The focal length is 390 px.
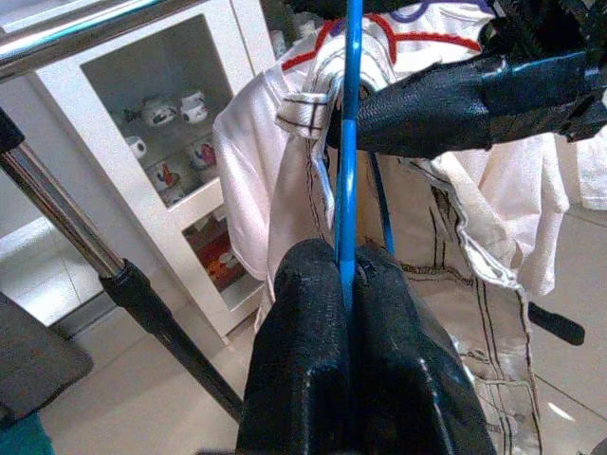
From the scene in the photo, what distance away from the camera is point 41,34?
216mm

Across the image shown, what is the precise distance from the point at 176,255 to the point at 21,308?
1.351ft

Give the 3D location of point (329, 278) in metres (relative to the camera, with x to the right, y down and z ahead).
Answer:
(0.004, 0.009, 0.072)

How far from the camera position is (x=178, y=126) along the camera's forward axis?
0.910 metres

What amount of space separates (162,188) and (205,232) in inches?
5.87

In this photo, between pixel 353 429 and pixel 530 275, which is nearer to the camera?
pixel 353 429

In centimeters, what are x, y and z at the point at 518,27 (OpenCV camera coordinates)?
(8.0, -7.6, 14.5)

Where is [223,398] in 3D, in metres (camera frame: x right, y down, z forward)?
(-0.101, 0.208, 0.469)

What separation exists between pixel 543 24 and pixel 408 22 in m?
0.325

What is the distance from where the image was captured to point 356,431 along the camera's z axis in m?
0.064

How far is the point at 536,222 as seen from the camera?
45.4cm

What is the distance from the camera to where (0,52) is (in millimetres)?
208

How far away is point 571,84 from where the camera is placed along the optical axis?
122 millimetres

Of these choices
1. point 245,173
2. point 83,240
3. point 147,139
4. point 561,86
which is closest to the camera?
point 561,86

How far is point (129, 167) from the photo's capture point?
2.384 ft

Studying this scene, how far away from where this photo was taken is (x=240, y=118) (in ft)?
1.447

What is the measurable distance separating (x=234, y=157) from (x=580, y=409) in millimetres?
891

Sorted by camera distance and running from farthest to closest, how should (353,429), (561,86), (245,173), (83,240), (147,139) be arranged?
1. (147,139)
2. (245,173)
3. (83,240)
4. (561,86)
5. (353,429)

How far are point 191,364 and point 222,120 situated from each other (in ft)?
0.903

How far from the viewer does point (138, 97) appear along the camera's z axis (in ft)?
2.654

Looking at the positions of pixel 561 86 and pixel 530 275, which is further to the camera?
pixel 530 275

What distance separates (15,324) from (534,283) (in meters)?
1.049

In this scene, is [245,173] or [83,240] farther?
[245,173]
